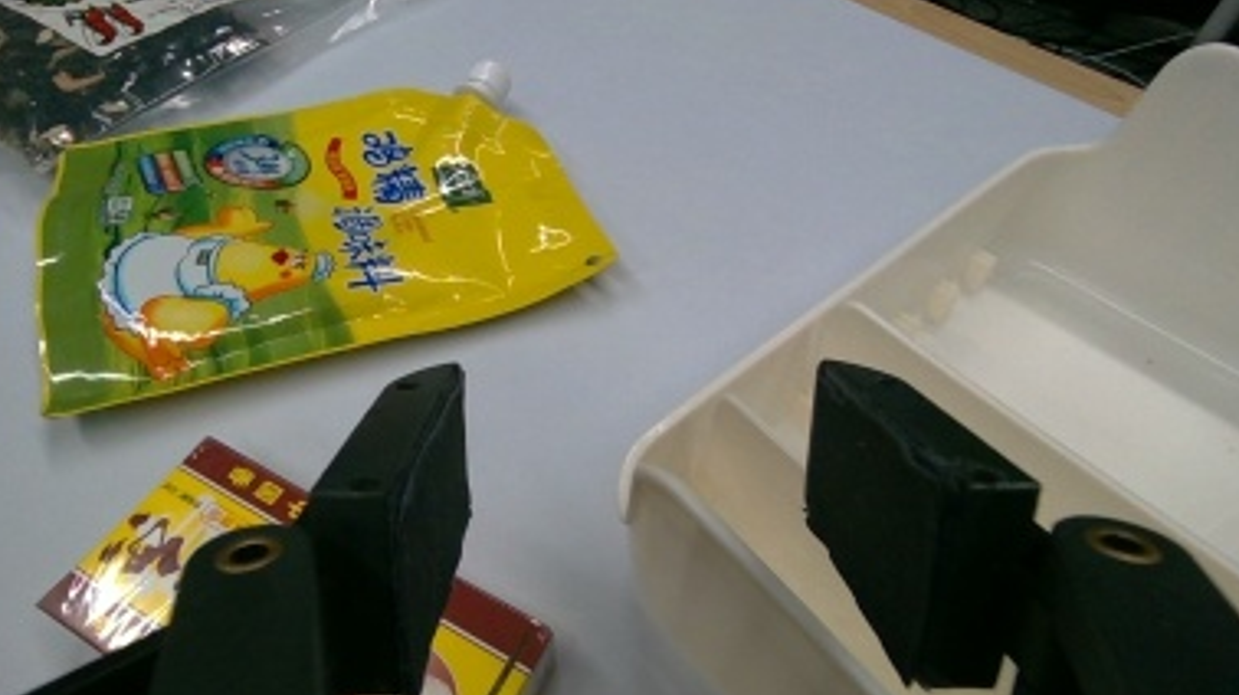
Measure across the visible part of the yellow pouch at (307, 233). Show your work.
Actual size ~ 20.2 cm
Edge pixels: (38, 287), (569, 181)
Size in pixels = sqrt((569 - 38)**2 + (287 - 181)**2) = 541 px
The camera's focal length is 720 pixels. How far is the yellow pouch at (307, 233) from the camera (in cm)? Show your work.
Depth = focal length * actual size / size in pixels = 720 * 20.2 / 541 = 26.9 cm
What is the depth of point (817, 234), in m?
0.300
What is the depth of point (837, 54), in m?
0.388
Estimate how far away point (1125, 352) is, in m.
0.254
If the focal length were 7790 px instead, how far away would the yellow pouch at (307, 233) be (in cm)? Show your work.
Depth = focal length * actual size / size in pixels = 7790 * 20.2 / 541 = 290.9 cm
